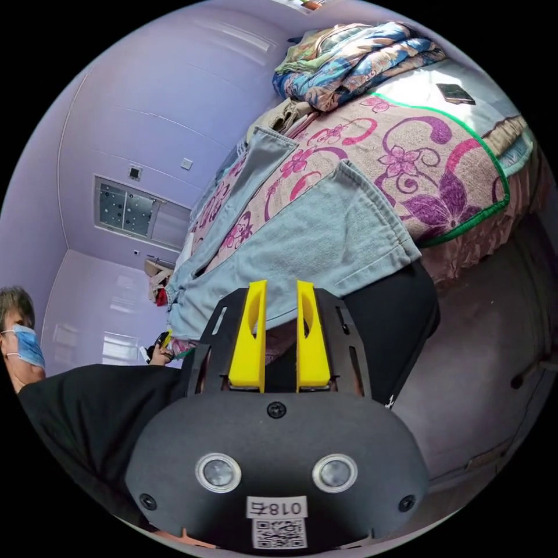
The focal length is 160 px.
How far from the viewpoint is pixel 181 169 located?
1297mm

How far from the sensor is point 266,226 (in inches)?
15.48

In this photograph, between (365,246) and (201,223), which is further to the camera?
(201,223)

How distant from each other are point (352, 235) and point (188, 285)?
0.795 m

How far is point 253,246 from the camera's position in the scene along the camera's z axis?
0.419m

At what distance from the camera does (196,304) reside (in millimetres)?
621

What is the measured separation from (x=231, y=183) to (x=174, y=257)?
218.1cm

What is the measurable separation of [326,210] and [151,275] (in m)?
3.303

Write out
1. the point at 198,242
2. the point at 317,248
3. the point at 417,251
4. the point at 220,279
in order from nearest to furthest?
1. the point at 417,251
2. the point at 317,248
3. the point at 220,279
4. the point at 198,242

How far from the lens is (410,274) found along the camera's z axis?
0.582 ft

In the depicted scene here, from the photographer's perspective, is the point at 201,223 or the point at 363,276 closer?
the point at 363,276

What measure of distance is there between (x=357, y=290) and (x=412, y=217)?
0.138 metres

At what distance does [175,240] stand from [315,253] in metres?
2.611

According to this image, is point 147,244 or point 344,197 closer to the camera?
point 344,197

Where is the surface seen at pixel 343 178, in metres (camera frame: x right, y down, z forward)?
(0.113, -0.194, 0.246)

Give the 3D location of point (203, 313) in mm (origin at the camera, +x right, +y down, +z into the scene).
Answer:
(-292, 105, 561)

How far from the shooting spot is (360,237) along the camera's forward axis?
21.6 cm

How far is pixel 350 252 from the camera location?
8.90 inches

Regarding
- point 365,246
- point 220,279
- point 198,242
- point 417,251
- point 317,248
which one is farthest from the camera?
point 198,242

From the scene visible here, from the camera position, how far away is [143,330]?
2.099 m

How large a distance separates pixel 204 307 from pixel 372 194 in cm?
59.6

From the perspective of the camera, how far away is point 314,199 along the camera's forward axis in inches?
11.94

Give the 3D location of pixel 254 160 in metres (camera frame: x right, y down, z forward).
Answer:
(-0.106, -0.487, 0.525)
